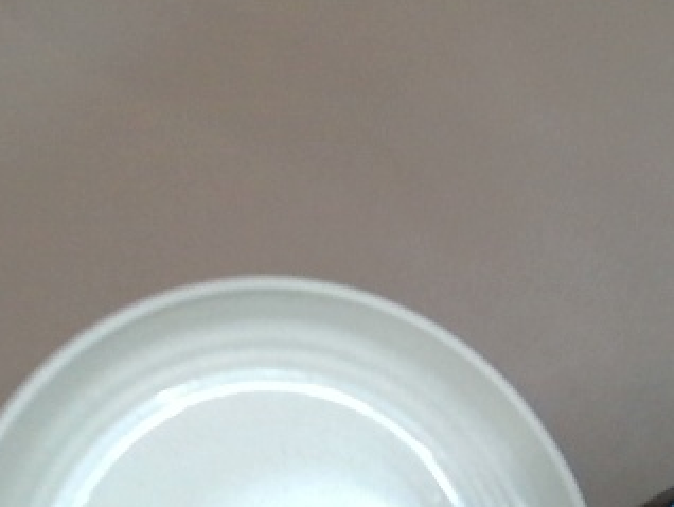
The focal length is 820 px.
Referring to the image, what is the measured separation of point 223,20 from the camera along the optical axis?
0.353m

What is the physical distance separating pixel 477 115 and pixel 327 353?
14.1cm

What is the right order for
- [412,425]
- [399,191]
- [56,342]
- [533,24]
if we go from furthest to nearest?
[533,24] → [399,191] → [412,425] → [56,342]

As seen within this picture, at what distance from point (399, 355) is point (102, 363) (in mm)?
103

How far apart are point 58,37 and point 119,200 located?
7.5 cm

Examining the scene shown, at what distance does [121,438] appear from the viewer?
0.823 ft

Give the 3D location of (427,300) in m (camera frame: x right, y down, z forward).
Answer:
(0.034, 0.018, 0.313)

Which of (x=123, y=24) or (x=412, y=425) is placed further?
(x=123, y=24)

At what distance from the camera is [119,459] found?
0.812 feet

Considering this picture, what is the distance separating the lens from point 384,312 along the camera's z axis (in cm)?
29.0

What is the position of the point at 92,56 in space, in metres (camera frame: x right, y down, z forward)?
(-0.094, -0.075, 0.325)

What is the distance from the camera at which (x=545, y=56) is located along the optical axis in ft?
1.315

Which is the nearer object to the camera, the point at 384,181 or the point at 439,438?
the point at 439,438

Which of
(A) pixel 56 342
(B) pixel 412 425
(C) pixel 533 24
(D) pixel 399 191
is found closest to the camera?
(A) pixel 56 342

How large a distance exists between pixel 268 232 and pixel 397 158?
0.069 meters

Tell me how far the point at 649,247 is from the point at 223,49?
19.9cm

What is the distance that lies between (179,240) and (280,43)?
0.352 ft

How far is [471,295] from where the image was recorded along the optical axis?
321mm

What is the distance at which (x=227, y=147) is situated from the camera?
1.057 feet

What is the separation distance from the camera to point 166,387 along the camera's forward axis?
26.2 centimetres

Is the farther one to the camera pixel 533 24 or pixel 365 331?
pixel 533 24

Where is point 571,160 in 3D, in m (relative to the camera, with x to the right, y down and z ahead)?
(0.104, -0.040, 0.373)

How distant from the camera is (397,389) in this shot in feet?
0.949
